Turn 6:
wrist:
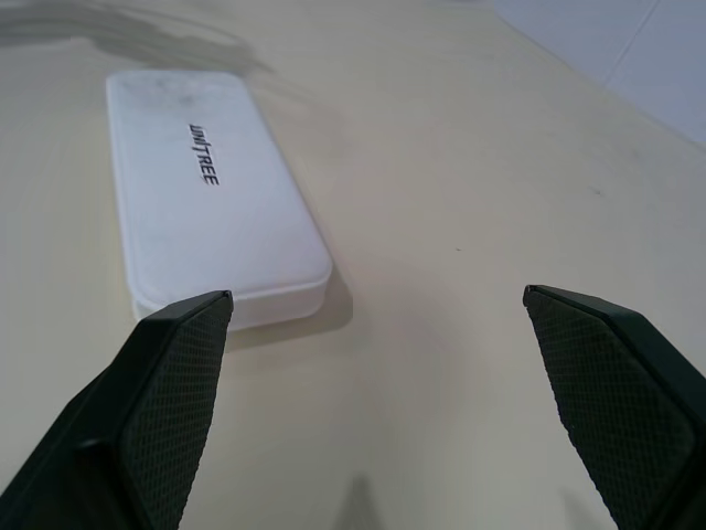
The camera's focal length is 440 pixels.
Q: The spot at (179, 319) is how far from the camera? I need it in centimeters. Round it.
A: 7 cm.
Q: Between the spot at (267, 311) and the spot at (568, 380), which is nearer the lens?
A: The spot at (568, 380).
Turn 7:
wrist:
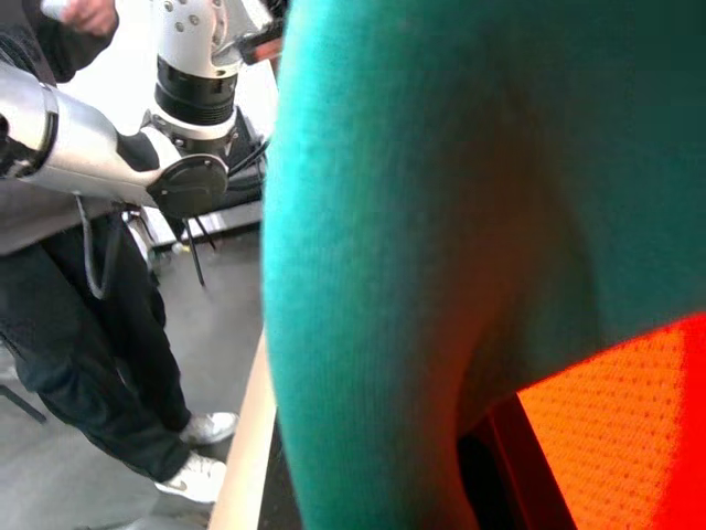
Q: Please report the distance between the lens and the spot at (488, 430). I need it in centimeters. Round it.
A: 7 cm.
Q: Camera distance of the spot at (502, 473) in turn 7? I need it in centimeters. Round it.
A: 6 cm.
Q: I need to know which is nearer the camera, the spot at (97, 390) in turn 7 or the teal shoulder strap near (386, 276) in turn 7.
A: The teal shoulder strap near (386, 276) in turn 7.
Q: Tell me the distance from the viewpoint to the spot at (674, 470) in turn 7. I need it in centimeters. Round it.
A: 19 cm.
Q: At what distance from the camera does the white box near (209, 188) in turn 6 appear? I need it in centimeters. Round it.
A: 20 cm.
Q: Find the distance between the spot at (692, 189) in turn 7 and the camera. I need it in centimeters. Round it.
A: 6 cm.
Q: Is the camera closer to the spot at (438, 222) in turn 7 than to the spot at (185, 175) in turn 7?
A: Yes.
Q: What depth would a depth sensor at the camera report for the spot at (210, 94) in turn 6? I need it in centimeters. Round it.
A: 26 cm.
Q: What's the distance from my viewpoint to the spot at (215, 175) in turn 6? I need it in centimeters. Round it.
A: 21 cm.
